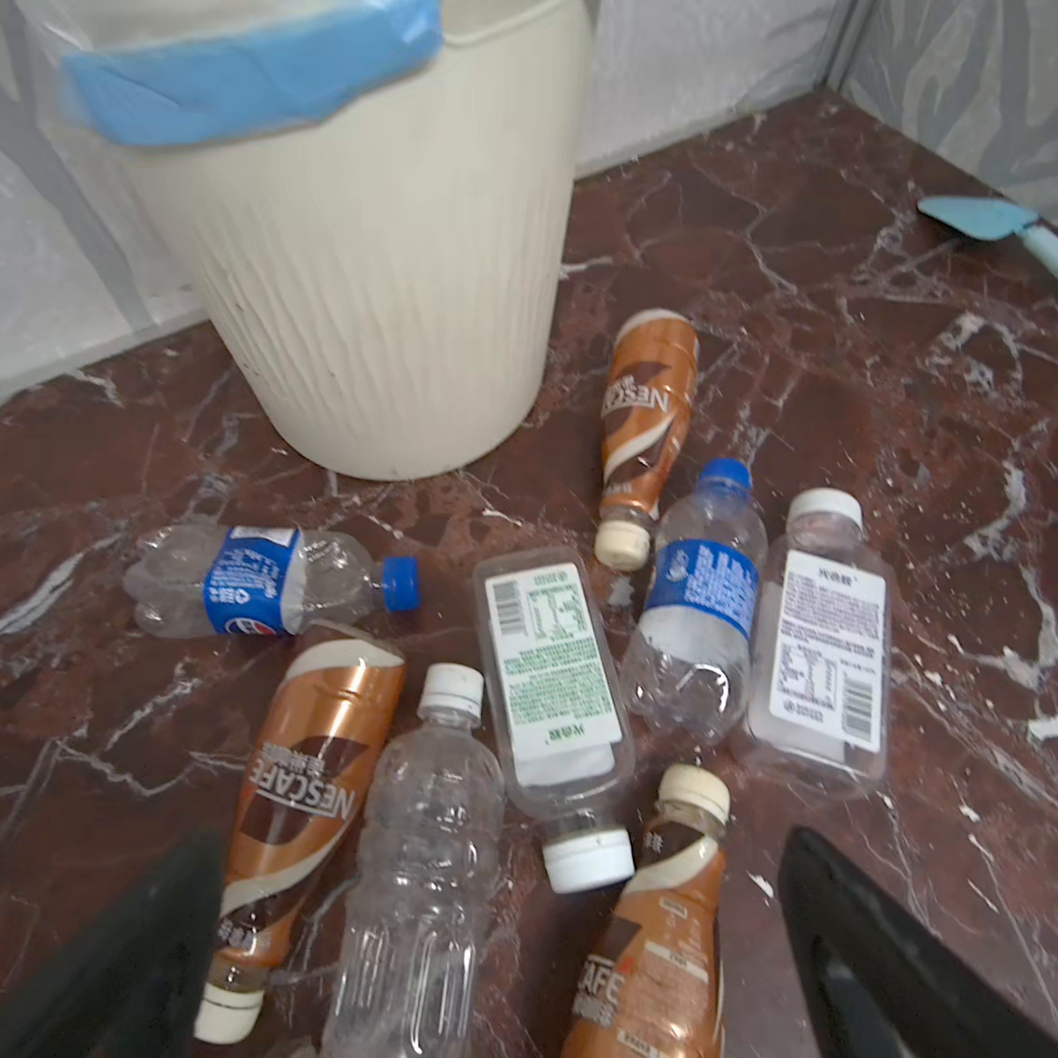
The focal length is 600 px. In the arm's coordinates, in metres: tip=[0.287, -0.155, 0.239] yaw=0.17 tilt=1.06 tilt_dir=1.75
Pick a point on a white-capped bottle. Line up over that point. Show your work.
White-capped bottle: pixel (417, 852)
Spot straight below the gripper: (502, 928)
Error right in the picture ≈ -0.036 m
Error up in the picture ≈ 0.023 m
Picture right, in the arm's axes = (cos(yaw), sin(yaw)) = (cos(0.17), sin(0.17)) = (0.986, 0.169)
Picture up, in the arm's axes = (-sin(yaw), cos(yaw)) = (-0.169, 0.986)
Move = error right × picture right + error up × picture up = -0.036 × (0.986, 0.169) + 0.023 × (-0.169, 0.986) = (-0.039, 0.017) m
Goal = tip + move = (0.287, -0.155) + (-0.039, 0.017) = (0.248, -0.138) m
Distance to move = √((-0.039)² + 0.017²) = 0.043 m
Already lined up (within 0.02 m)? 0.043 ≥ 0.02, so no
